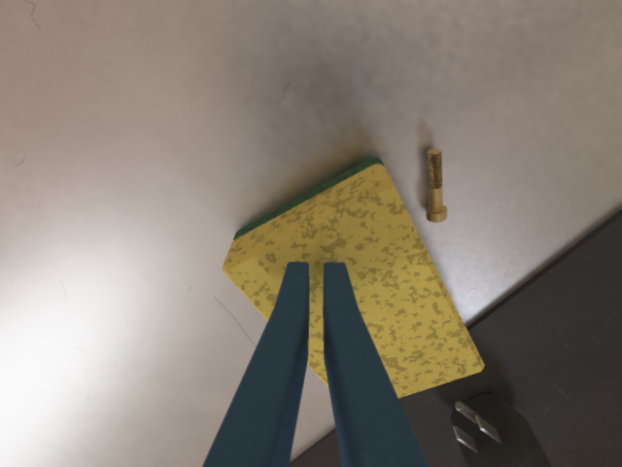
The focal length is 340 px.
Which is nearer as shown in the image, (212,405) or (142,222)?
(142,222)

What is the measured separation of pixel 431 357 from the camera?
139 millimetres

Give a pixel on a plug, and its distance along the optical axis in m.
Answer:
(503, 432), 0.166 m

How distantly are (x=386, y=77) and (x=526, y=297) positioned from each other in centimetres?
11.6

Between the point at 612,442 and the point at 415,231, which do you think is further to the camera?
the point at 612,442

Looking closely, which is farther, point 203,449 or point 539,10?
point 203,449

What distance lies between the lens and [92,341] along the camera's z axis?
174 millimetres

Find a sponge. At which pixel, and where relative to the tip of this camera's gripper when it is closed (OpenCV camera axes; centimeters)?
[377, 269], offset (2.1, -0.6, 0.4)

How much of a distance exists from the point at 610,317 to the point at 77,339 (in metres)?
0.26

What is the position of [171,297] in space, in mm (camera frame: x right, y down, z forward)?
(-65, 30, 158)

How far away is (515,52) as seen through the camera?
0.10m

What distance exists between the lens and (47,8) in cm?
10.0

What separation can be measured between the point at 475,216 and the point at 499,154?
2.5 cm

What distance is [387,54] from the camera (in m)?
0.10

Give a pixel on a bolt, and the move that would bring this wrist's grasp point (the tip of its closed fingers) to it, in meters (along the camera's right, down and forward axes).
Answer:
(435, 188), offset (0.043, -0.035, 0.010)

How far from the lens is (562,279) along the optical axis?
0.480 ft

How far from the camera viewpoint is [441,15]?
3.92 inches

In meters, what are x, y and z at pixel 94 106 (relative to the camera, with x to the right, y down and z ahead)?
(-0.073, -0.043, 0.114)

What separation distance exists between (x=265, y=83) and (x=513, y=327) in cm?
15.5

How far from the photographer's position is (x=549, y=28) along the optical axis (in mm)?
101
